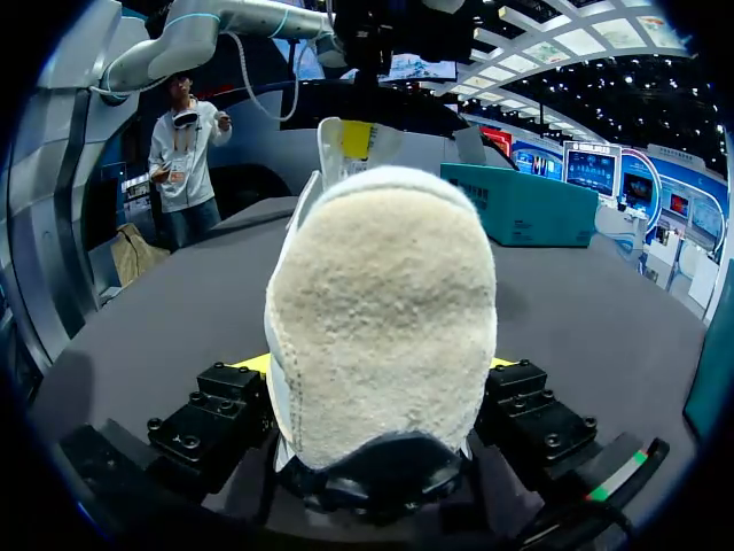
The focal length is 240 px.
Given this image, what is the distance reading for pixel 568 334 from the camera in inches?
6.61

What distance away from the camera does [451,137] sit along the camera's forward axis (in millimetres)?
2377

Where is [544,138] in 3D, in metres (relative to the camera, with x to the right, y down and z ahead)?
(4.451, -3.251, 4.478)

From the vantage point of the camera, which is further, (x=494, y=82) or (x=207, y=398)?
(x=494, y=82)

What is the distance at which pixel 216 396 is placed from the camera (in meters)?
0.061

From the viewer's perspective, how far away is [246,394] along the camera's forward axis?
0.213ft

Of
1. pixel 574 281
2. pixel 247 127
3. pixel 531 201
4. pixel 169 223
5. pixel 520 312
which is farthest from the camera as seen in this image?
pixel 247 127

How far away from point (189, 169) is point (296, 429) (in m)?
1.474

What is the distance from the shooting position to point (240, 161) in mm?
2185

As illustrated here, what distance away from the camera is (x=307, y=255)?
1.96 inches

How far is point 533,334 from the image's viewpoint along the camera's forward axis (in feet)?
0.576

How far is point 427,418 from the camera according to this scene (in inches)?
1.90

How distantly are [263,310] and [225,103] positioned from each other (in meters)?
3.114

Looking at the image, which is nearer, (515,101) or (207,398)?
(207,398)

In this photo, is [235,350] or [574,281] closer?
[235,350]

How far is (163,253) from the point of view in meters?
1.222

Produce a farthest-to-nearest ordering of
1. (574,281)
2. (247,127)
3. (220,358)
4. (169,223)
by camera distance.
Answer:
(247,127)
(169,223)
(574,281)
(220,358)

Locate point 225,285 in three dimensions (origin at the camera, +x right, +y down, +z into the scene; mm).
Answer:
(-172, 25, 249)

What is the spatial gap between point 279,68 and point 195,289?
3.499 meters

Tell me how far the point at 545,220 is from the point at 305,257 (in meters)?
0.493

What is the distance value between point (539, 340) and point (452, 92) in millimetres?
6404

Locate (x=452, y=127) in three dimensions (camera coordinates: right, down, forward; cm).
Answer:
(91.6, -154.8, 234.8)

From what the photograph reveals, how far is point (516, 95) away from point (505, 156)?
3961 millimetres
